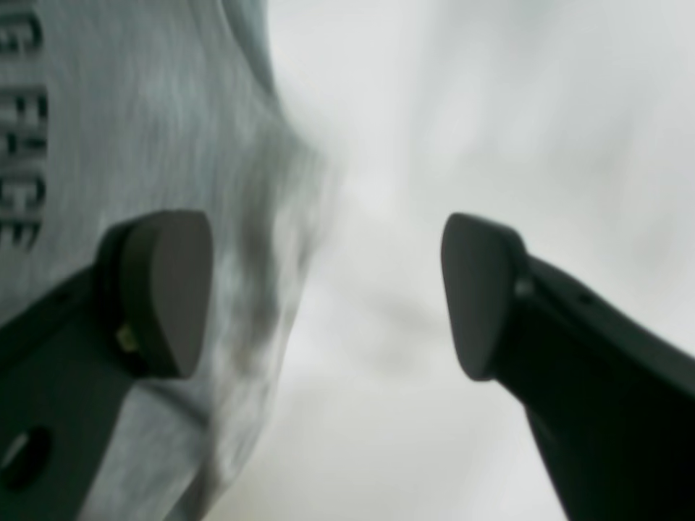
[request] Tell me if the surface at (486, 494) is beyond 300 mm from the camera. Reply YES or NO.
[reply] NO
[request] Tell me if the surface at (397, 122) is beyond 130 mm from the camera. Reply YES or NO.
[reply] YES
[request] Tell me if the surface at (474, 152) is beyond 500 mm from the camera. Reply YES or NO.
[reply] NO
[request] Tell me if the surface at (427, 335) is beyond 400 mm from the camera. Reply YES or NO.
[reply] NO
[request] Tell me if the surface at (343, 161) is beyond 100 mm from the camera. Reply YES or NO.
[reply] YES
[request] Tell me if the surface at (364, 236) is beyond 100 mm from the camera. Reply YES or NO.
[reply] YES
